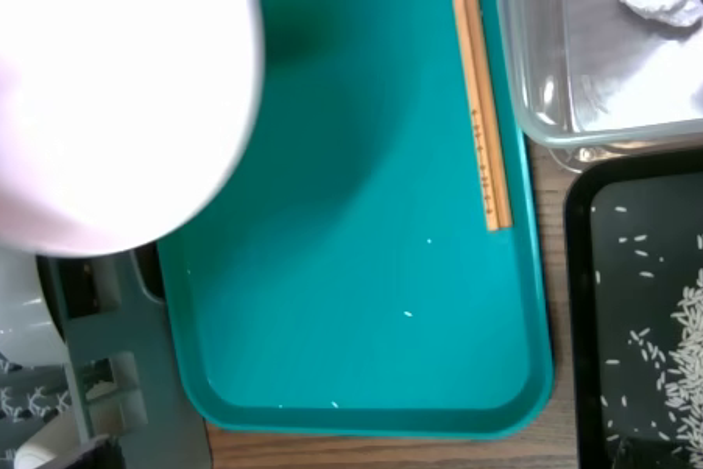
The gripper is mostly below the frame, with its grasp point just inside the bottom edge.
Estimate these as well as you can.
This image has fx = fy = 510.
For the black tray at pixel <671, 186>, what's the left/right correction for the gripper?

right by 6.2 inches

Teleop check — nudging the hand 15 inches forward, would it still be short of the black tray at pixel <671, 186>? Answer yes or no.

no

